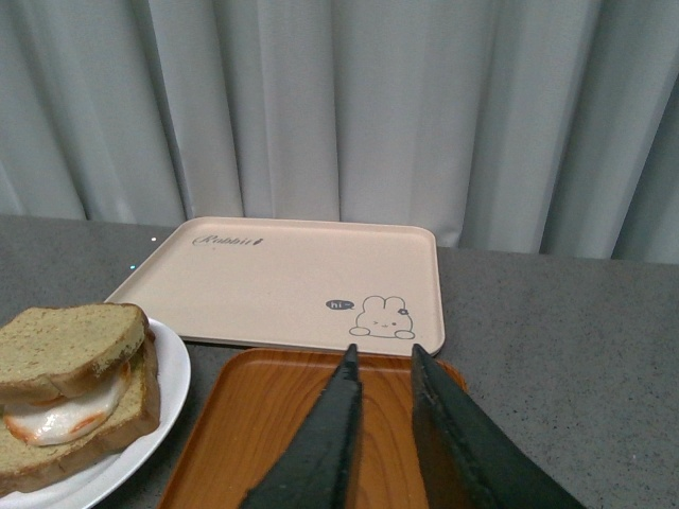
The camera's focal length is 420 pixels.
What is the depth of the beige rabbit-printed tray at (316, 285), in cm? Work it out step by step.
Physical size ≈ 37.6 cm
Edges: (132, 273), (439, 293)
Size in the image = sqrt((439 - 132)^2 + (293 - 273)^2) = 308 px
Depth = focal length * physical size / size in the image = 420 * 37.6 / 308 = 51.3 cm
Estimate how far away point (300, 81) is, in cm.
51.0
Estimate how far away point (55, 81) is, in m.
0.572
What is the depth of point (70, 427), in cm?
28.3
